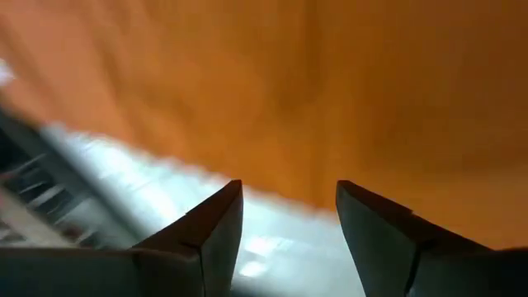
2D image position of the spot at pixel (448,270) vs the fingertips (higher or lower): lower
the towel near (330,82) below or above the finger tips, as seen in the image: above
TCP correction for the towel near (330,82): 0.7 inches right / 1.7 inches up
